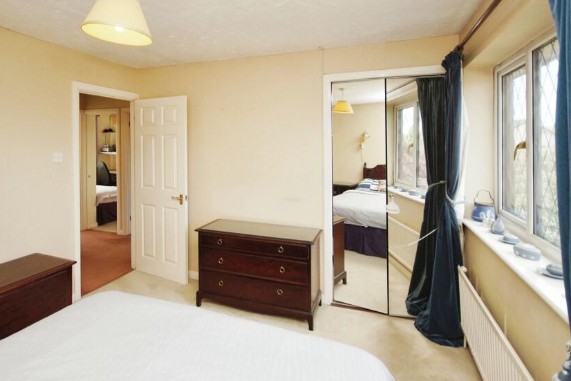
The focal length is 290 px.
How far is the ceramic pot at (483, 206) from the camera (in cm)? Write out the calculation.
Endpoints: (483, 190), (483, 221)
Physical size ~ 26.0 cm
Size in pixels = 221 - 190 = 31 px
Distance = focal length * physical size / size in pixels = 290 * 26.0 / 31 = 243.2 cm
